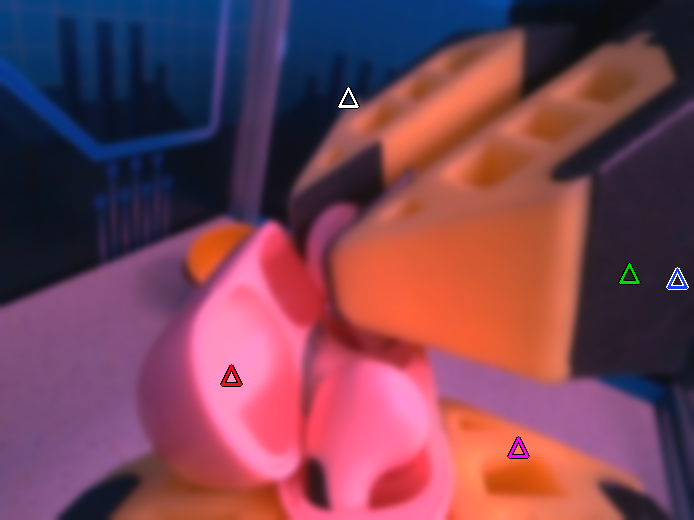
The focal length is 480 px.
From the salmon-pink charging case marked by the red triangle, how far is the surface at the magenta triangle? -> about 1.6 inches
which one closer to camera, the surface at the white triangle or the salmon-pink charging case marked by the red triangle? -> the salmon-pink charging case marked by the red triangle
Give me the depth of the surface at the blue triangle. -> about 2.9 inches
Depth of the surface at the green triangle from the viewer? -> about 2.7 inches
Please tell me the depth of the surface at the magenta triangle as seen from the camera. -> about 2.6 inches
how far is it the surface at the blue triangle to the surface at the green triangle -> about 0.5 inches
